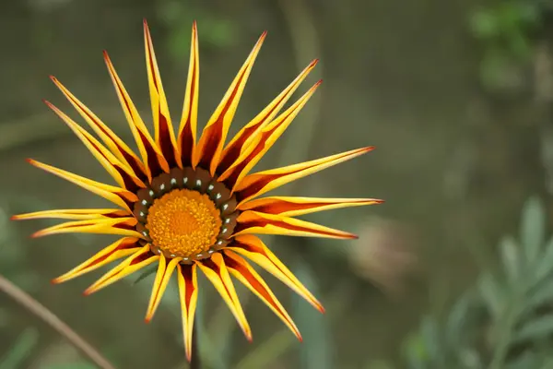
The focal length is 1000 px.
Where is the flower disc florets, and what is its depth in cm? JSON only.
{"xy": [185, 214], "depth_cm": 22.9}
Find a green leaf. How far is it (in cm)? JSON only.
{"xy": [533, 228], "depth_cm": 30.7}
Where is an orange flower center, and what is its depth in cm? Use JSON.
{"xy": [183, 223], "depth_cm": 22.4}
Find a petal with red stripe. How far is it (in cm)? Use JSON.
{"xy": [158, 102], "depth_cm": 20.4}
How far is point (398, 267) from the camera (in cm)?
41.9
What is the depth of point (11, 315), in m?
0.407
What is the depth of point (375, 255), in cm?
41.7
